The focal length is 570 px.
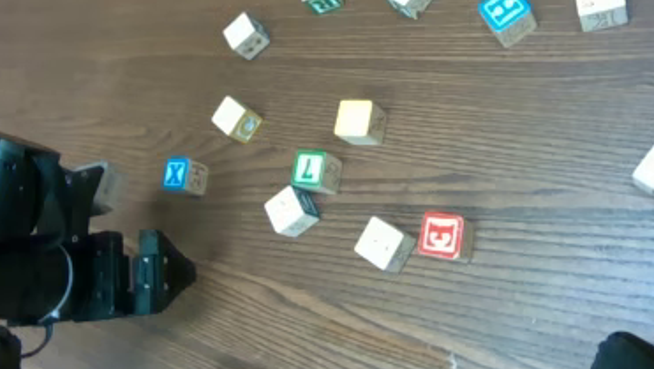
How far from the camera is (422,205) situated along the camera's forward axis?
0.46m

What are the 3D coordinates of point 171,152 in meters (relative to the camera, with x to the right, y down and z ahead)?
(-0.166, -0.034, 0.610)

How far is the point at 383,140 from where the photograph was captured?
1.592 feet

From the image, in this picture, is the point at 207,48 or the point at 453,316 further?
the point at 207,48

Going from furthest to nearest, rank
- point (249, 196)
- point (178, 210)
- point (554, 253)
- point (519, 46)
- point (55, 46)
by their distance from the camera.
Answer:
point (55, 46) > point (178, 210) > point (249, 196) > point (519, 46) > point (554, 253)

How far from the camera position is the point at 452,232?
0.41 metres

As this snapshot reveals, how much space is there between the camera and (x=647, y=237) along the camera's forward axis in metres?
0.37

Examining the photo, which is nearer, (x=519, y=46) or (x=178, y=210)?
(x=519, y=46)

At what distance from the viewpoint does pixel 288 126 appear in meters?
0.54

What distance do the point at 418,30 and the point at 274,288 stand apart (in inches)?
10.15

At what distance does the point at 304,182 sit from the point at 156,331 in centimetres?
22.3

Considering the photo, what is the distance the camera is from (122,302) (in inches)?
17.55

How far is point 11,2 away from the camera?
0.88 m

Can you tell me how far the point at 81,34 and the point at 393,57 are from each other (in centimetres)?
47.5

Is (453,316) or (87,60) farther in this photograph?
(87,60)

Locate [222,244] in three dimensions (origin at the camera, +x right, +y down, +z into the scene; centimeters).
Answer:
(-9.9, 5.6, 54.6)

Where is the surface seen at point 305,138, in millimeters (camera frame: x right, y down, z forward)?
(-20, -43, 526)

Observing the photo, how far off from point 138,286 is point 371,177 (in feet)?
0.68

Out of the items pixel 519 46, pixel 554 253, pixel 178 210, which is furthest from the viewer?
pixel 178 210

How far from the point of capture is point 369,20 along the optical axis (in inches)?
20.51

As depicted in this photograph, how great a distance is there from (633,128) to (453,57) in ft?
0.48

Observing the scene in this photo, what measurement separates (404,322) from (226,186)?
0.22 metres

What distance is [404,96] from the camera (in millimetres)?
485
